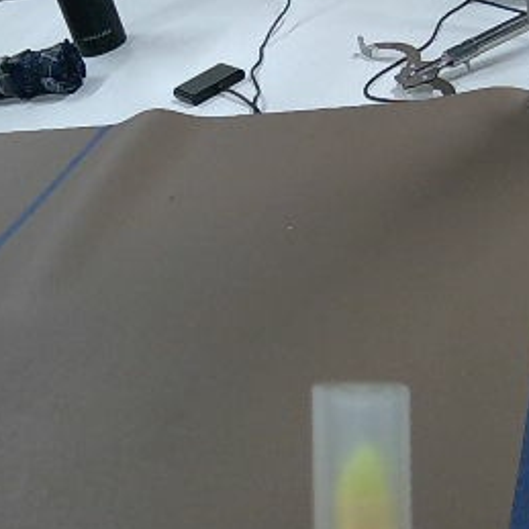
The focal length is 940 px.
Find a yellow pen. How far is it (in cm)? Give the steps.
Position in the image: (360, 419)
Opposite edges: (316, 527), (410, 526)
Apparent size = √((410 - 316)² + (527 - 526)²) = 94 px
Real size ≈ 1.5 cm
Distance from the camera = focal length × real size / apparent size = 940 × 1.5 / 94 = 15.0 cm
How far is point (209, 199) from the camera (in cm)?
64.8
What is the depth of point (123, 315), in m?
0.557
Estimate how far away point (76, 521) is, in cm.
42.9
